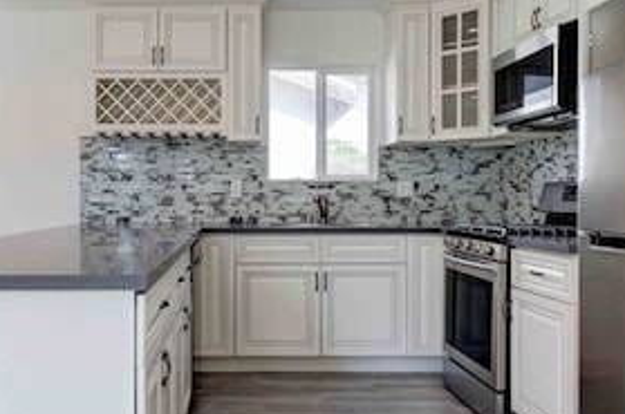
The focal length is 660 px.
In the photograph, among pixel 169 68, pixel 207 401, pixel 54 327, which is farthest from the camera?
pixel 169 68

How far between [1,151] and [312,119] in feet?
7.30

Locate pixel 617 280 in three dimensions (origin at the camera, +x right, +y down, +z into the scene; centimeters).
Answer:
(91, 23, 217)

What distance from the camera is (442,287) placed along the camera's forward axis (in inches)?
162

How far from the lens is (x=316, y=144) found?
4.73 meters

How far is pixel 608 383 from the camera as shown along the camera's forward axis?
2.24 metres

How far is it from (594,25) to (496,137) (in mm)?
1695

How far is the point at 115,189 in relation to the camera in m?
4.55

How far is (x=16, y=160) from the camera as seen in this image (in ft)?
14.7

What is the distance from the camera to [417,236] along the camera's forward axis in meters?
4.15

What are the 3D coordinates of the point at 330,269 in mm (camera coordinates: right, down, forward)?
(87, 383, 4111)

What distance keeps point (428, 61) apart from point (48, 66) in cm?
260

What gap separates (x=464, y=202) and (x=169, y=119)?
2116 mm

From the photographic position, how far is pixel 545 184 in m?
3.99

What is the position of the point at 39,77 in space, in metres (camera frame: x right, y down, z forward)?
(-1.95, -0.92, 4.49)

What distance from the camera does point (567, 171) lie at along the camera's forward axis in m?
3.90

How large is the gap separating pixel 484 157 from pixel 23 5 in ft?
10.9

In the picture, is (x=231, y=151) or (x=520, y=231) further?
(x=231, y=151)

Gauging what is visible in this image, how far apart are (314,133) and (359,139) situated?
1.05ft

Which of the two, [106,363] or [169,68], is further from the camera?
[169,68]

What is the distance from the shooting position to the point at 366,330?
4.12 meters

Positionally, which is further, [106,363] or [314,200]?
[314,200]

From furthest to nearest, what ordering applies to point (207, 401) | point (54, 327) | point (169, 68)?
point (169, 68) > point (207, 401) > point (54, 327)
